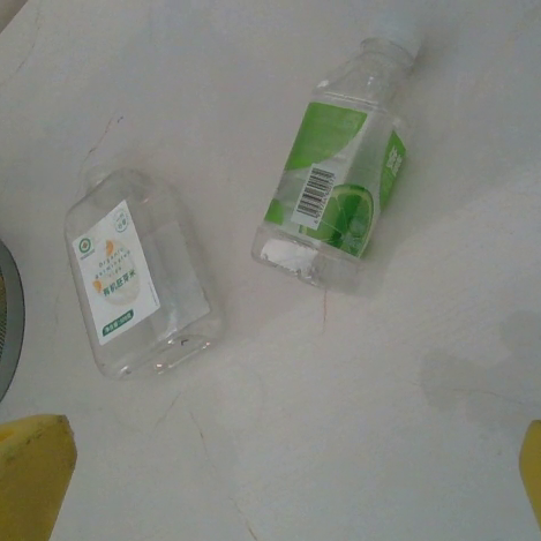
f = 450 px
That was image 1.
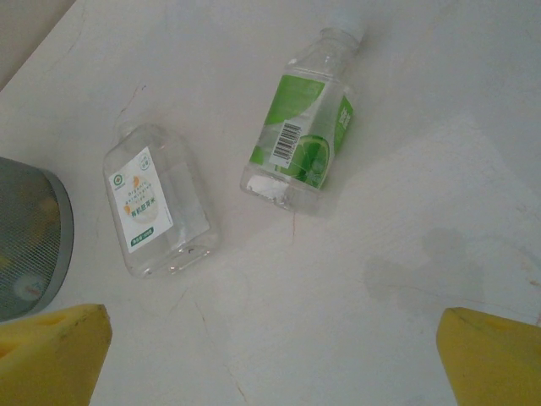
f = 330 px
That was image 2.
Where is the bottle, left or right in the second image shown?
left

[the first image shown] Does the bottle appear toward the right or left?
left

